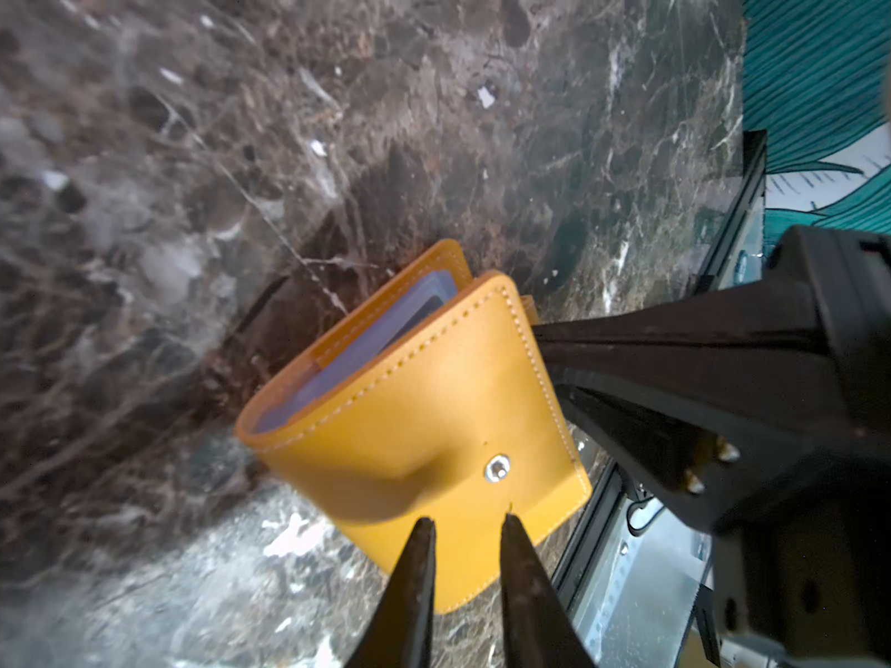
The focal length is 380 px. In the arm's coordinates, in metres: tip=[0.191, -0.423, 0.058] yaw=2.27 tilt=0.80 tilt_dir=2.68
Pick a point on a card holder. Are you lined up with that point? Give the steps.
Card holder: at (388, 451)
Where the gripper would land if it went straight down: (446, 527)
Error right in the picture: about -0.015 m
Error up in the picture: about 0.024 m
Picture right, in the arm's axes = (cos(yaw), sin(yaw)) = (cos(2.27), sin(2.27)) = (-0.644, 0.765)
Picture up, in the arm's axes = (-sin(yaw), cos(yaw)) = (-0.765, -0.644)
Move = error right * picture right + error up * picture up = -0.015 * (-0.644, 0.765) + 0.024 * (-0.765, -0.644) = (-0.009, -0.027) m
Target = tip + move = (0.191, -0.423) + (-0.009, -0.027) = (0.182, -0.450) m
Distance to move = sqrt((-0.009)^2 + (-0.027)^2) = 0.028 m
Lined up (within 0.02 m)? 0.028 >= 0.02, so no
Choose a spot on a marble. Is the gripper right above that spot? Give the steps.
Marble: at (202, 163)
Where the gripper would land if it went straight down: (446, 527)
Error right in the picture: about -0.039 m
Error up in the picture: about 0.084 m
Picture right, in the arm's axes = (cos(yaw), sin(yaw)) = (cos(2.27), sin(2.27)) = (-0.644, 0.765)
Picture up, in the arm's axes = (-sin(yaw), cos(yaw)) = (-0.765, -0.644)
Move = error right * picture right + error up * picture up = -0.039 * (-0.644, 0.765) + 0.084 * (-0.765, -0.644) = (-0.039, -0.084) m
Target = tip + move = (0.191, -0.423) + (-0.039, -0.084) = (0.152, -0.507) m
Distance to move = sqrt((-0.039)^2 + (-0.084)^2) = 0.093 m
Lined up (within 0.02 m)? 0.093 >= 0.02, so no
